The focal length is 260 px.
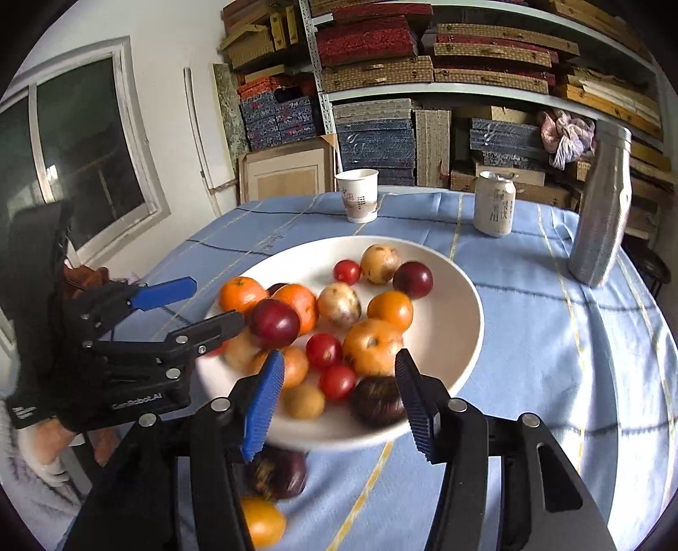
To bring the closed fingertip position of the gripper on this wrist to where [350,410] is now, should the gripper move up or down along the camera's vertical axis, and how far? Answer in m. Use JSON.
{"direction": "down", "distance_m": 0.043}

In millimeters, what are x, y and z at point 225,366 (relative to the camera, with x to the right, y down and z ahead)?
(-100, 68, 205)

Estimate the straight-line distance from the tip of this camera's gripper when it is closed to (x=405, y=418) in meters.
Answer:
0.055

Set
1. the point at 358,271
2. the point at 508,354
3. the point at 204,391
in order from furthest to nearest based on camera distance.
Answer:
1. the point at 358,271
2. the point at 204,391
3. the point at 508,354

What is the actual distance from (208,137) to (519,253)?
1.592 meters

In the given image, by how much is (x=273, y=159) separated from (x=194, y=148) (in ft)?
1.590

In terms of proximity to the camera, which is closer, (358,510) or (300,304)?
(358,510)

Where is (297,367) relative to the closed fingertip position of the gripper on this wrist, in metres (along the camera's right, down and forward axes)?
(-0.032, 0.020, 0.051)

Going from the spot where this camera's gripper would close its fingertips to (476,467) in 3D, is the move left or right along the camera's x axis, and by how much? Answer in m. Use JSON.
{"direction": "right", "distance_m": 0.034}

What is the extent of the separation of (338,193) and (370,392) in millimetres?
495

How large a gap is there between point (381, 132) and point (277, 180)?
2.018 ft

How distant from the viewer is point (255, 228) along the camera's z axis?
50.6cm

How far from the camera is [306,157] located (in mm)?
1210

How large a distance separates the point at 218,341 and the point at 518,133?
51.28 inches

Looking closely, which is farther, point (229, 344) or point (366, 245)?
point (366, 245)

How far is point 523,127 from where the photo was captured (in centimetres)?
77.4

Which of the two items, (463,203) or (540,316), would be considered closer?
(540,316)

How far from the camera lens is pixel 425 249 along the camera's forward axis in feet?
0.912

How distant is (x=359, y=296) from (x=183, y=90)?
1575 mm

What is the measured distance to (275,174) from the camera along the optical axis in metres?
1.317

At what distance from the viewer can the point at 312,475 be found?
0.470ft

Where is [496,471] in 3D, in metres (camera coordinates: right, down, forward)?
(0.103, 0.120, 0.118)

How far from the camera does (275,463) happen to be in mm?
134

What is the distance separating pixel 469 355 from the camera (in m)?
0.161

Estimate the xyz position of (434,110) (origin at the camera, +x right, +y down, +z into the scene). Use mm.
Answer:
(426, -818, 935)

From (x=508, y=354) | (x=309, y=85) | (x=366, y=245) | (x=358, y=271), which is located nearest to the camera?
(x=508, y=354)

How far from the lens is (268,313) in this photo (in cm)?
18.2
